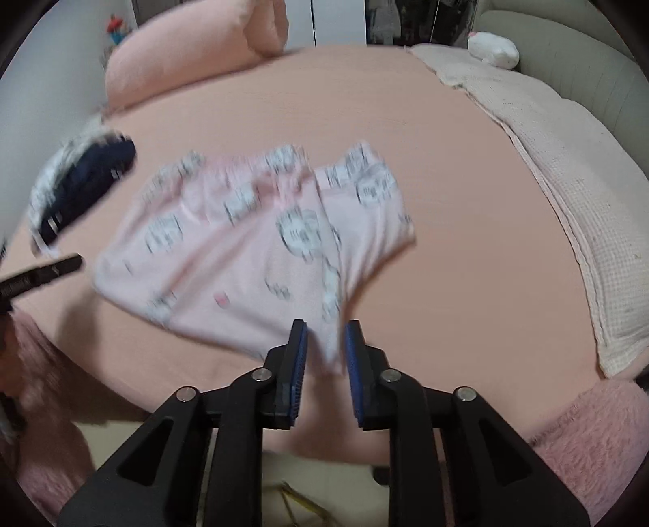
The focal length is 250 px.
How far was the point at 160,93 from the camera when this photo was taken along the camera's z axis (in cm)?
71.1
